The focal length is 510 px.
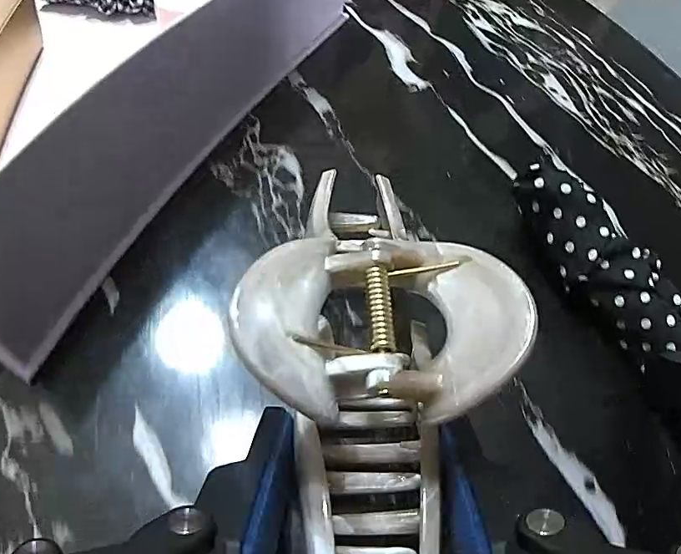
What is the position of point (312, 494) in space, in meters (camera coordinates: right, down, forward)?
(-0.006, 0.045, 0.099)

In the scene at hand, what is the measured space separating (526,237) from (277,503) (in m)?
0.128

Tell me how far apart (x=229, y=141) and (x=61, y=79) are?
0.093 meters

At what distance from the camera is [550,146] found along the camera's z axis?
0.204 metres

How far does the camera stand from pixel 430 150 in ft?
0.631

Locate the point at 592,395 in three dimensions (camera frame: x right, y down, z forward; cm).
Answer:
(7.8, 3.6, 14.2)

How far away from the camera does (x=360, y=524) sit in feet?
0.323

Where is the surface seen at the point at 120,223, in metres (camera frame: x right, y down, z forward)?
(-0.067, -0.016, 0.145)

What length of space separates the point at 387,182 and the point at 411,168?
0.016 m

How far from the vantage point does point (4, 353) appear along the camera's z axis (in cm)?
11.7

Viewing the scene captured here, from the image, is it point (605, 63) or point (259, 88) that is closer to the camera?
point (259, 88)

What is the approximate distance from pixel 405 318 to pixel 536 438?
6.8cm

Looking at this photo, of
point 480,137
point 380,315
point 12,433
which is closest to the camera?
point 380,315

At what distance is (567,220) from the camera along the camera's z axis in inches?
6.01

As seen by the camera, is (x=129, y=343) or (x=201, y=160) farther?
(x=201, y=160)

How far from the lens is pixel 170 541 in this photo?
71 mm

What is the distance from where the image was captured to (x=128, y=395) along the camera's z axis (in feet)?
0.422

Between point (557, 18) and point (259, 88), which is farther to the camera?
point (557, 18)

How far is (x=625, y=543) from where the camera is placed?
116 mm

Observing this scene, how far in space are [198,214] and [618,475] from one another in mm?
156

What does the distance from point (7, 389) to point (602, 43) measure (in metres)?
0.360

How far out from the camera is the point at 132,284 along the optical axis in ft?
0.483

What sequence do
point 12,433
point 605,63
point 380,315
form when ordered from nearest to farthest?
point 380,315 < point 12,433 < point 605,63
